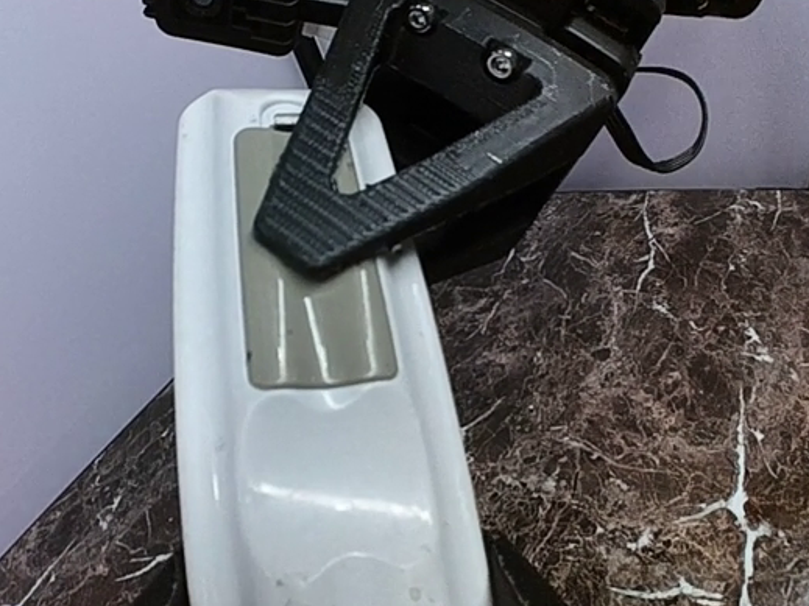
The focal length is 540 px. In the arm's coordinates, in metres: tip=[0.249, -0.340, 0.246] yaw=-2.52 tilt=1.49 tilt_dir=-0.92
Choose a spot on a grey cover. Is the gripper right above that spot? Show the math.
Grey cover: at (315, 310)
Where the gripper would land: (346, 561)
Offset right in the picture ≈ 0.012 m (measured parallel to the ground, though from here the point appears left of the landing spot)
Offset up in the picture ≈ 0.020 m
Picture right, in the arm's axes = (cos(yaw), sin(yaw)) = (cos(-2.52), sin(-2.52)) = (-0.813, -0.582)
Picture up, in the arm's axes = (-sin(yaw), cos(yaw)) = (0.582, -0.813)
Move = offset right × picture right + offset up × picture up = 0.012 × (-0.813, -0.582) + 0.020 × (0.582, -0.813) = (0.002, -0.023) m
Target = tip + move = (0.249, -0.340) + (0.002, -0.023) = (0.251, -0.363) m
Length of the move = √(0.002² + (-0.023)²) = 0.023 m
Lined up (within 0.02 m)? 0.023 ≥ 0.02, so no
